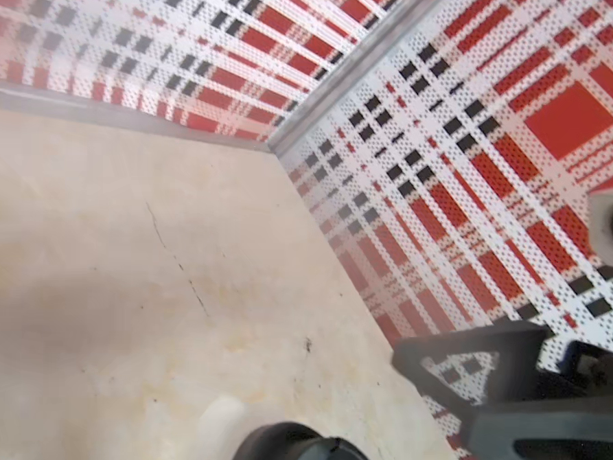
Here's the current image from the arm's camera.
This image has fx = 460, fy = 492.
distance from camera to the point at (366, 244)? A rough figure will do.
85cm
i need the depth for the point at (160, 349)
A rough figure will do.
40cm
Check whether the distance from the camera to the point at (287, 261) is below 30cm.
no
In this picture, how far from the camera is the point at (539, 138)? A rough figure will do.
74cm
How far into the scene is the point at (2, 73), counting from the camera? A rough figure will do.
44cm
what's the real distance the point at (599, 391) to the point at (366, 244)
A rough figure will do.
60cm
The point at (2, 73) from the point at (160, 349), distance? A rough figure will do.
34cm
